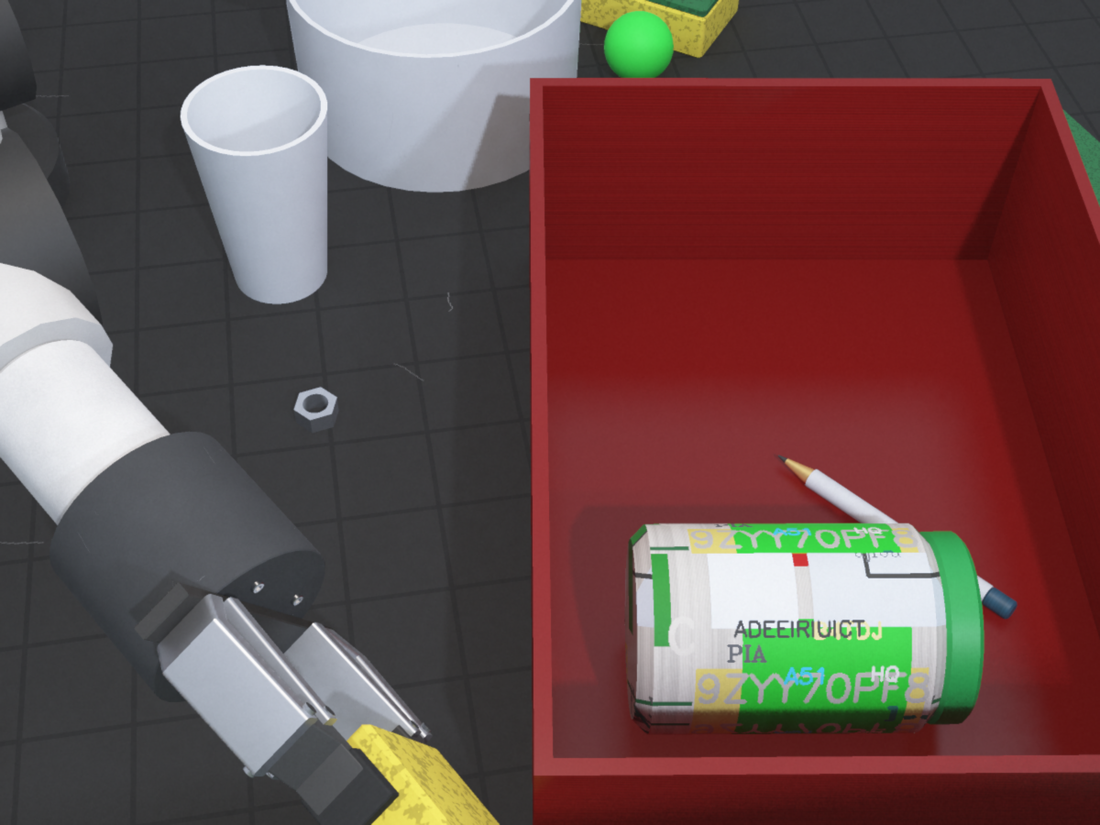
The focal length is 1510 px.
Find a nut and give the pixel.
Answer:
(315, 401)

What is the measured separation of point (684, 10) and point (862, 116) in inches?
8.56

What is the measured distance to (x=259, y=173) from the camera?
734 millimetres

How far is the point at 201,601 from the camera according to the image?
48.6 centimetres

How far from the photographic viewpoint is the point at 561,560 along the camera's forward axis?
27.59 inches

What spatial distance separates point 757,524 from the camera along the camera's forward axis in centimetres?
62.4

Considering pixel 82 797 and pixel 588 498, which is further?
pixel 588 498

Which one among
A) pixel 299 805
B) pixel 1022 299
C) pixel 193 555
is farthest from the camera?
pixel 1022 299

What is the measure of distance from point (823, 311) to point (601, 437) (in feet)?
0.49

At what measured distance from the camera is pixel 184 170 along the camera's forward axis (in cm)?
88.6

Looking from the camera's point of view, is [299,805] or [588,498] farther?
[588,498]

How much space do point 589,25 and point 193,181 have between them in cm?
28.2

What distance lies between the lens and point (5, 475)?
734 millimetres

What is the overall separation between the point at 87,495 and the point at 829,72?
59.7 cm

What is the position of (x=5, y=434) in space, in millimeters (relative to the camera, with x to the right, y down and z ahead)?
(-200, 8, 558)

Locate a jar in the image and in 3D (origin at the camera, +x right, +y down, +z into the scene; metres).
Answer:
(800, 629), at (0.097, 0.084, 0.584)

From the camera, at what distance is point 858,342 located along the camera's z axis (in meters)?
0.80

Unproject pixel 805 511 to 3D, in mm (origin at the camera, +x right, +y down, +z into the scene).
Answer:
(122, 47, 721)

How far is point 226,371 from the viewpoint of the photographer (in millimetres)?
781
